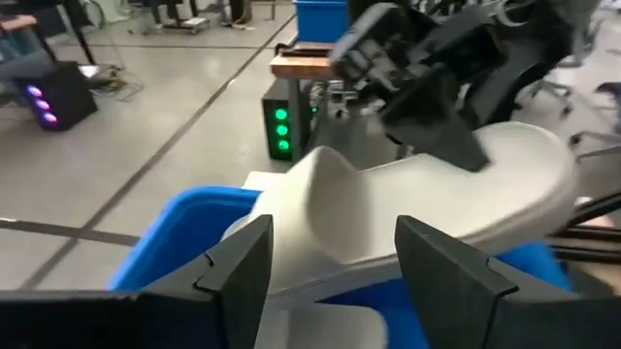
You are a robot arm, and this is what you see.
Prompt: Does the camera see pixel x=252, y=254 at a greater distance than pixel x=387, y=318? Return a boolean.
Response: False

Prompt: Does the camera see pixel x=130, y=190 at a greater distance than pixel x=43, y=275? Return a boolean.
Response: True

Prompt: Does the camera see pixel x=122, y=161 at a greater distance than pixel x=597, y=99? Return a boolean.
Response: False

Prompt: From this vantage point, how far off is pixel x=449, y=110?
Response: Somewhere near 0.22 m.

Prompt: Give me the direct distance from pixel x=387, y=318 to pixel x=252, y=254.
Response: That's roughly 0.45 m.

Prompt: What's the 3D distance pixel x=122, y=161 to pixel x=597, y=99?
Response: Approximately 4.05 m.

